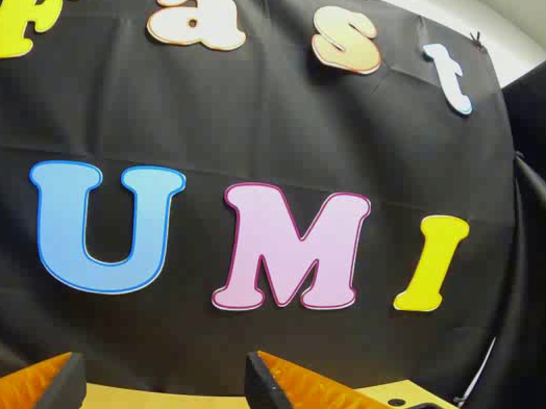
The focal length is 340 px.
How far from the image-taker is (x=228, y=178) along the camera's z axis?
2.270 ft

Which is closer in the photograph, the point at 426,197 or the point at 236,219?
the point at 236,219

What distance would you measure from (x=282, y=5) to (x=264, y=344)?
98.5cm

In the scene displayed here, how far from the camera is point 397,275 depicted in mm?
829

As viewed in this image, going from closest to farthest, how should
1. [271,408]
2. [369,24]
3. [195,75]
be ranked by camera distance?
[271,408]
[195,75]
[369,24]

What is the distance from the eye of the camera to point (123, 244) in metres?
0.626

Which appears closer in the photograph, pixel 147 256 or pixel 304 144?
pixel 147 256

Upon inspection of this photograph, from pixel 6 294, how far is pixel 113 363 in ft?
1.049

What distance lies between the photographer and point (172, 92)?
0.660 metres

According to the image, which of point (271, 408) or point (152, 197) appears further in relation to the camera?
point (152, 197)

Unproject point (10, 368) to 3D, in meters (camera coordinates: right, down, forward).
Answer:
(-0.610, 0.484, 0.540)

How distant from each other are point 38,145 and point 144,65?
31.2 cm

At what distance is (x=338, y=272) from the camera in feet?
2.517

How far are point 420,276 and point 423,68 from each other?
0.659m

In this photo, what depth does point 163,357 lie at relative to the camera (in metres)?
0.680

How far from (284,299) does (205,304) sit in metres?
0.179

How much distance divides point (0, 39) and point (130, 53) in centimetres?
36.8

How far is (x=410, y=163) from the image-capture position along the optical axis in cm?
81.2

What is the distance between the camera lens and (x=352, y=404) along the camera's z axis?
3.92 inches

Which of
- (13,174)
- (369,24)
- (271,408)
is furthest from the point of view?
(369,24)

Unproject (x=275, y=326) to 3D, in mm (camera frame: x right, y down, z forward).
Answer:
(20, 320, 739)

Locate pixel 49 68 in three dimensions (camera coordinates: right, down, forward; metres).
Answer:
(-0.477, -0.366, 0.571)

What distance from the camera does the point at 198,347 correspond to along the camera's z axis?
2.304 feet
